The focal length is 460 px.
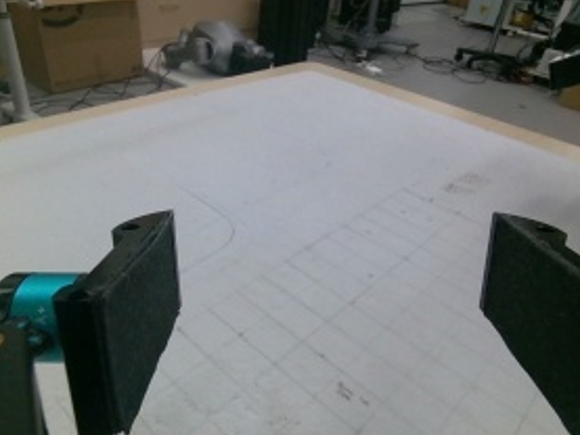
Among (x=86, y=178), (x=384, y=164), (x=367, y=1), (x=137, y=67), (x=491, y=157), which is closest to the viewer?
(x=86, y=178)

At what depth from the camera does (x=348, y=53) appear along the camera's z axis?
3362 mm

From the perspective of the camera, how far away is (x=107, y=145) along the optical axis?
0.38m

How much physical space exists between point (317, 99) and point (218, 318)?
13.96 inches

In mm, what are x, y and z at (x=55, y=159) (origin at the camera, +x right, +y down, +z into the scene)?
(-182, -45, 350)

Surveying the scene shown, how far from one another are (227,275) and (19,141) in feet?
0.78

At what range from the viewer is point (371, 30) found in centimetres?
359.7

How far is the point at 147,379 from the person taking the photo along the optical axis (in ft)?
0.27

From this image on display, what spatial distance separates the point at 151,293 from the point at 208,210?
0.23 m

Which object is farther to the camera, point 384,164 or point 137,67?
point 137,67

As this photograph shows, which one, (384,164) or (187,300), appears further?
(384,164)

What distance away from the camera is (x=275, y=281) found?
0.848 ft

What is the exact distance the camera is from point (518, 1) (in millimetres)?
3944

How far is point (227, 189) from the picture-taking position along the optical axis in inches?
13.32

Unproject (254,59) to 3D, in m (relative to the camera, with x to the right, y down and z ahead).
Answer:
(-0.190, -0.840, 2.415)

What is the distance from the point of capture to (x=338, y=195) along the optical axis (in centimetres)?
34.6

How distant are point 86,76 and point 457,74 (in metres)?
2.36

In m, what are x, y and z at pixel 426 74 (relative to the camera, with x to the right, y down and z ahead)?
(0.917, -0.969, 3.072)

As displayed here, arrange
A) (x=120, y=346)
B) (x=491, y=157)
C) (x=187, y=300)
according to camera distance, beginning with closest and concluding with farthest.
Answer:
(x=120, y=346) < (x=187, y=300) < (x=491, y=157)

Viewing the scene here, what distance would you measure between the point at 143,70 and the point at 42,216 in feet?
7.94

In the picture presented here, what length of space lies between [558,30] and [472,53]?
581mm

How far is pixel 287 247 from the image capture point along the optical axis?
285 mm

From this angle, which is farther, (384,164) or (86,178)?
(384,164)
